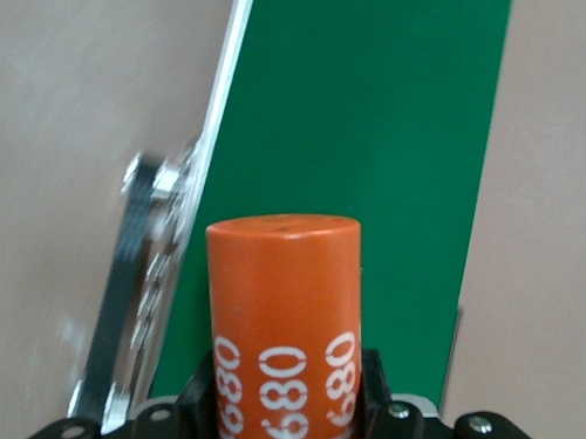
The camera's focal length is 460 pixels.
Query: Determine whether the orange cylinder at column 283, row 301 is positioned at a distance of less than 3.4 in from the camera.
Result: No.
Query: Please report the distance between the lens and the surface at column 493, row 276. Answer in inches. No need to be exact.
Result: 14 in.
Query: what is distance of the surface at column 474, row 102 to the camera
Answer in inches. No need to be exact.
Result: It's about 10 in away.
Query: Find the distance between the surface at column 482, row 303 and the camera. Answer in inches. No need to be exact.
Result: Estimated at 14 in.
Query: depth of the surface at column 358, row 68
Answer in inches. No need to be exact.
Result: Somewhere near 9 in.
